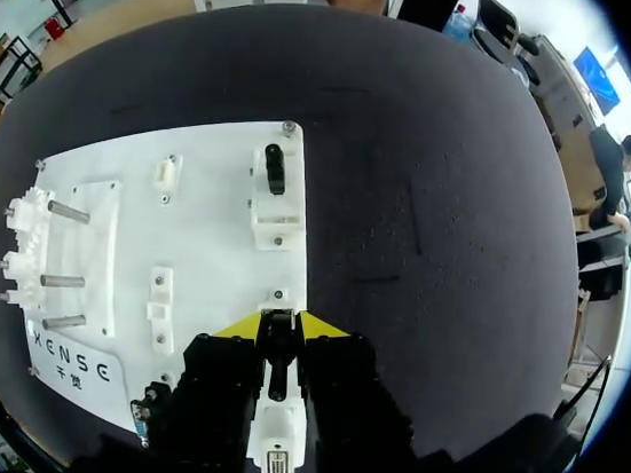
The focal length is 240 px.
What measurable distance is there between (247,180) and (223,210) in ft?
0.083

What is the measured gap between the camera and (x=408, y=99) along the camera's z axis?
7.65 inches

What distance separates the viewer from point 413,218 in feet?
0.571

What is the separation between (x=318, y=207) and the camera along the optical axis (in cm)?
16.5

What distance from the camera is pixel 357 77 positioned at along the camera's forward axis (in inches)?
7.51

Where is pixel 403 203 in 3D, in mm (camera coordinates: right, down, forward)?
(67, -25, 175)

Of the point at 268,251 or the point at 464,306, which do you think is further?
the point at 464,306

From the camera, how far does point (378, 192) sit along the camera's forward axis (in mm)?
173

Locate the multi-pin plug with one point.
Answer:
(276, 349)

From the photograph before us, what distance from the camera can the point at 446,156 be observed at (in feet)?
0.620

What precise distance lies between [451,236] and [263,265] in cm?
14.8

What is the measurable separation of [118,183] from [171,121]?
69mm

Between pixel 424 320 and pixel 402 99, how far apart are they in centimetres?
19.4

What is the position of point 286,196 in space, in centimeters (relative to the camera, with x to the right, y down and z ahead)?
(-1.6, -2.2, 13.2)

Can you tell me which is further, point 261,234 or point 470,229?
point 470,229

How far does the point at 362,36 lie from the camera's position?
0.206 metres

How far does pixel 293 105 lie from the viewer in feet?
0.578
